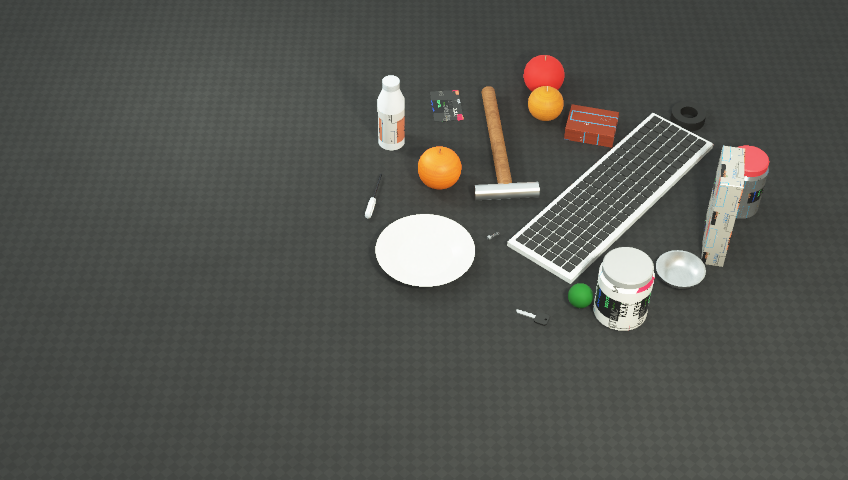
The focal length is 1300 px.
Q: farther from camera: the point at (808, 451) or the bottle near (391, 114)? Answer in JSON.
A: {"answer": "bottle near (391, 114)"}
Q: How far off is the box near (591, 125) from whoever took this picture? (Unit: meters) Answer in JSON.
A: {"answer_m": 2.34}
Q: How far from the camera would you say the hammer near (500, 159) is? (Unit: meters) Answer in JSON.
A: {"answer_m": 2.28}
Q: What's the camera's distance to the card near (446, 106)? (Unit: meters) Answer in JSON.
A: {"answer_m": 2.41}
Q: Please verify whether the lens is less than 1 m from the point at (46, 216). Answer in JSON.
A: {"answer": false}
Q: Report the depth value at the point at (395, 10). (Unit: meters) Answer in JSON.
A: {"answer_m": 2.62}
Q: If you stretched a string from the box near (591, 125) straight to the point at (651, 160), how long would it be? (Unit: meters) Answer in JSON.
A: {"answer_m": 0.13}
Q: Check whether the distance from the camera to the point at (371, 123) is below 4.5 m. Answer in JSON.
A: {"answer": true}
